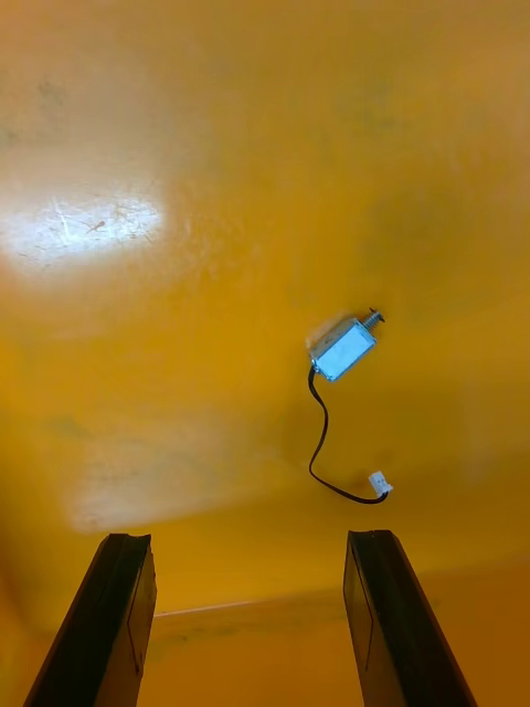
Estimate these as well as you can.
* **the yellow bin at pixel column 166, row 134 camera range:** 13.5 cm.
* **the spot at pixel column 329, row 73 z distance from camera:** 13.0 cm.
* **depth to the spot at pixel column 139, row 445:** 16.7 cm.
